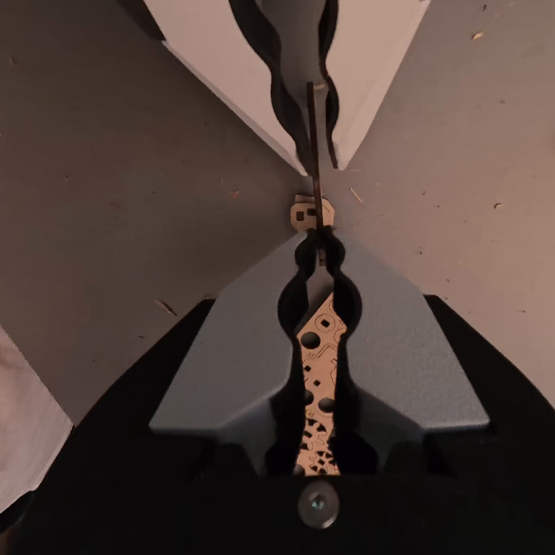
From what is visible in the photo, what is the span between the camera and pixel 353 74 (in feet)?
0.284

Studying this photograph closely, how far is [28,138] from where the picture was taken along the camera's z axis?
0.179 m

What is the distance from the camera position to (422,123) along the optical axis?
140 millimetres

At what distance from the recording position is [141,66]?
0.515 ft

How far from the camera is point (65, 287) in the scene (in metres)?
0.204

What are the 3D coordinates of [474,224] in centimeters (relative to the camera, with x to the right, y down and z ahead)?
(9.2, -2.5, 14.9)

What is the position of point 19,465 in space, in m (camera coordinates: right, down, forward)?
(-0.207, 0.153, 0.332)

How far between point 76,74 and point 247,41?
0.118 metres

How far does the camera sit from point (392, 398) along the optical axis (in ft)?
0.222

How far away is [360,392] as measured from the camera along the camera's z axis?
70 mm

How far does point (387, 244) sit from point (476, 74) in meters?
0.080

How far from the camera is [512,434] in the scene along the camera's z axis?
5.9 centimetres

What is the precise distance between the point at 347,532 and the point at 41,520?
0.149 feet

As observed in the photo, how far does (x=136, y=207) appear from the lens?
0.180m

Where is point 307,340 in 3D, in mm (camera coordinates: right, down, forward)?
(18, 32, 185)

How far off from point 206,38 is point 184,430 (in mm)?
86
